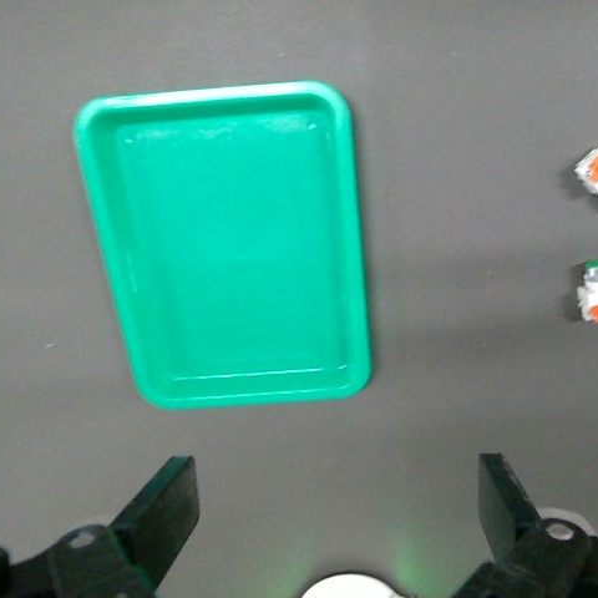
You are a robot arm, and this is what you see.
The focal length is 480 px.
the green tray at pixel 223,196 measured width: 26.5 centimetres.
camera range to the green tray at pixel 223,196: 50.5 centimetres.
